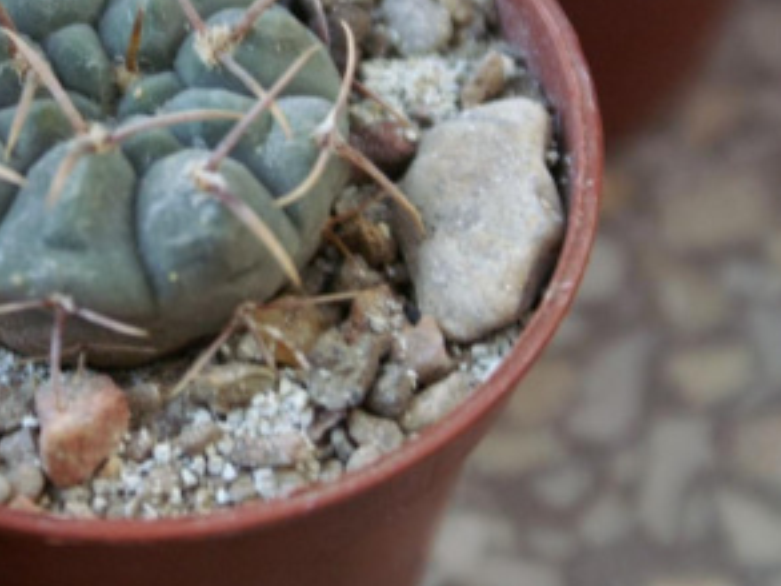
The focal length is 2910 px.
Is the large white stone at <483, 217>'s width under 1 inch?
Yes.

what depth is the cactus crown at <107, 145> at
9 inches.

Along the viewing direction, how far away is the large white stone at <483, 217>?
10 inches.

